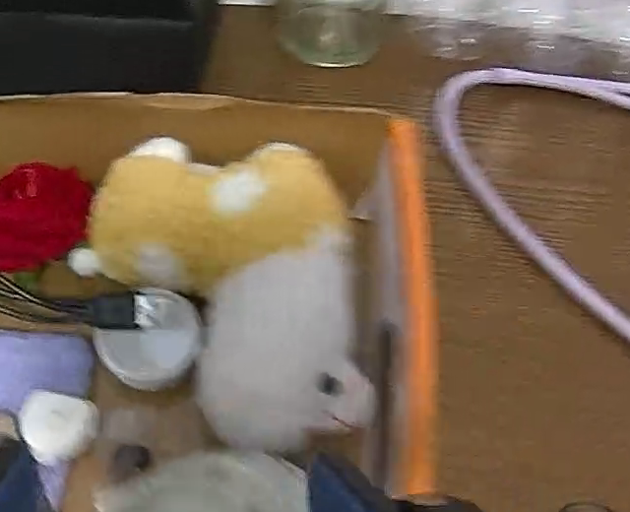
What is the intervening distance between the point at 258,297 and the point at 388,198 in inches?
2.54

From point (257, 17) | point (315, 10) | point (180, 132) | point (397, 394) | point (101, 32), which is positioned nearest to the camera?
point (397, 394)

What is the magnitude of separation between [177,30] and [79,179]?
0.089 meters

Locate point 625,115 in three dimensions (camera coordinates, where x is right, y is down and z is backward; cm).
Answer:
(19.3, -8.5, -41.5)

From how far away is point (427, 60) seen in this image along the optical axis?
0.425 m

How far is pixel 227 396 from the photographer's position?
255mm

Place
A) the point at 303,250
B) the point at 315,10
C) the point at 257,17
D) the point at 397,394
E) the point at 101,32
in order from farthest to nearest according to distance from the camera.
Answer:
the point at 257,17 → the point at 315,10 → the point at 101,32 → the point at 303,250 → the point at 397,394

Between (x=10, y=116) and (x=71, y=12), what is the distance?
0.072 metres

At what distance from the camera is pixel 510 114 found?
404 mm

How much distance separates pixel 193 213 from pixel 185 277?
0.025 m

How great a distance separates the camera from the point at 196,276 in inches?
11.03

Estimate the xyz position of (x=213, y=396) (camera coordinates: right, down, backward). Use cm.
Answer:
(-3.6, 5.1, -26.0)

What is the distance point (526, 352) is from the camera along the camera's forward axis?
0.315 meters

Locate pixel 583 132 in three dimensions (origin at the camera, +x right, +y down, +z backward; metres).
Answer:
(0.157, -0.071, -0.401)

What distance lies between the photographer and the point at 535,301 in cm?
33.0

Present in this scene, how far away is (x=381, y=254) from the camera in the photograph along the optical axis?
280mm

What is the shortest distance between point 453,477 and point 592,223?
6.30 inches

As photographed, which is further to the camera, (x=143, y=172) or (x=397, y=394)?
(x=143, y=172)

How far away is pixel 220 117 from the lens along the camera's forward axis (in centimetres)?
29.1

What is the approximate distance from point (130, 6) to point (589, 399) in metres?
0.274

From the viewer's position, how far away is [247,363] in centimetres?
25.5

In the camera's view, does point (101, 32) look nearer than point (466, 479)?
No
